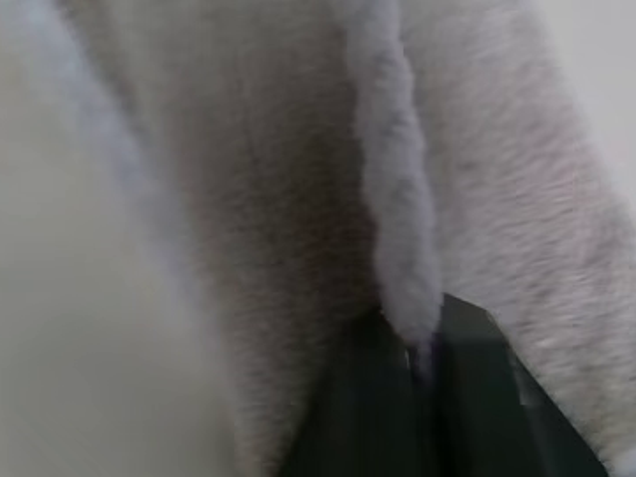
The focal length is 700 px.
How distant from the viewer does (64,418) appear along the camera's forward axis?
0.099m

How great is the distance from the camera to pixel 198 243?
9.5cm

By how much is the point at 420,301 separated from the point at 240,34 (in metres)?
0.047

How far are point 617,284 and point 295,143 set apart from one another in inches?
2.07

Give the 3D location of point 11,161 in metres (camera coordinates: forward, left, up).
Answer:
(0.104, 0.045, 0.012)

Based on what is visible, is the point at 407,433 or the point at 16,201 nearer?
the point at 407,433

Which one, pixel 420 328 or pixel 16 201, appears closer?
pixel 420 328

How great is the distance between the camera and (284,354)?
3.58 inches

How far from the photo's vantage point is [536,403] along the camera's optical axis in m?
0.067

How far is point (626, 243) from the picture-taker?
10.6 cm

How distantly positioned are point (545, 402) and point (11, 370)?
0.074m

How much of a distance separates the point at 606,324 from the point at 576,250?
1.2 cm

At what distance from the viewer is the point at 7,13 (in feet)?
0.345

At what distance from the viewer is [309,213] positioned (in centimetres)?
9.3

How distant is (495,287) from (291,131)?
0.118 ft

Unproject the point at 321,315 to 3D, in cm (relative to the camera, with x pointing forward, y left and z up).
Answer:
(9.1, -0.1, -1.0)

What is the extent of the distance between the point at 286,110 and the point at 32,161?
0.039 metres

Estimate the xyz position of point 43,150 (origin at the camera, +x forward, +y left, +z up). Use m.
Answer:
(0.104, 0.040, 0.013)

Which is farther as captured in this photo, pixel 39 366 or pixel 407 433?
pixel 39 366

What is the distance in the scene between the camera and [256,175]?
95 mm

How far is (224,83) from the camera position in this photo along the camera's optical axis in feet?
0.319
